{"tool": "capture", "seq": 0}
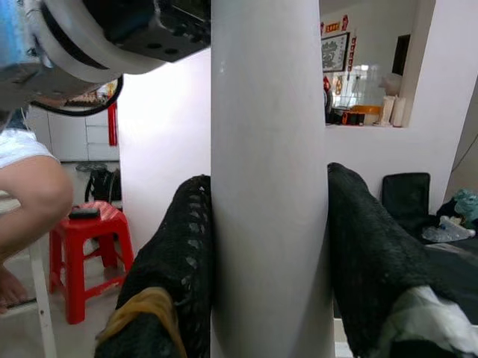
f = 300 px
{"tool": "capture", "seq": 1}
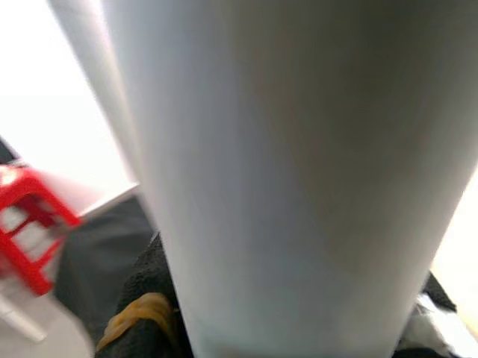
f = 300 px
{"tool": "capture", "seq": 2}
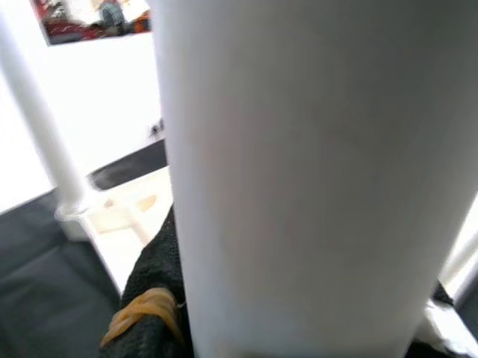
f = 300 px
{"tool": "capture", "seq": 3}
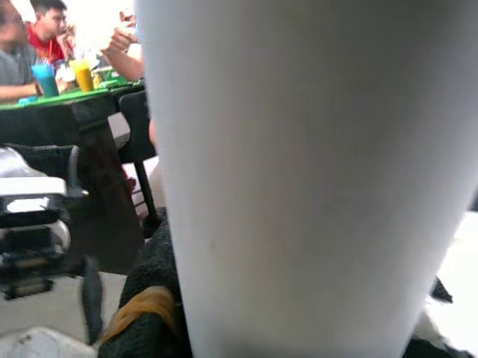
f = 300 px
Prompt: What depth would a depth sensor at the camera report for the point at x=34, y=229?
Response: 20.7 cm

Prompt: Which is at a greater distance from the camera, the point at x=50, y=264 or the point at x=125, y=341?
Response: The point at x=50, y=264

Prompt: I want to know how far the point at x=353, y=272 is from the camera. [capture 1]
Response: 5.2 cm

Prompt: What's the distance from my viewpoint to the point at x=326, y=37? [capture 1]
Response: 3.5 cm

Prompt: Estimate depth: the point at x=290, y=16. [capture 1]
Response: 3.4 cm

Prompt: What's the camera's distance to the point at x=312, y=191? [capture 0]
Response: 7.3 cm

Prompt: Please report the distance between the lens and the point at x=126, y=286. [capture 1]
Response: 6.4 cm

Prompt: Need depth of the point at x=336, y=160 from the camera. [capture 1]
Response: 4.1 cm

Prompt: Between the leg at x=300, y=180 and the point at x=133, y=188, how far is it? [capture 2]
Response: 32.2 cm

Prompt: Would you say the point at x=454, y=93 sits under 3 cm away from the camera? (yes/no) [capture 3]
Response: No

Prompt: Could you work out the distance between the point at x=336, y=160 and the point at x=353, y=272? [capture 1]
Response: 2.2 cm

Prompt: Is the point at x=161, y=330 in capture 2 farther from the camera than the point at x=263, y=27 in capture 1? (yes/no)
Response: Yes

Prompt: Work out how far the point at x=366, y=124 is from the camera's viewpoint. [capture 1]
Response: 3.9 cm

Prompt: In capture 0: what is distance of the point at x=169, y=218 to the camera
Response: 7.1 cm

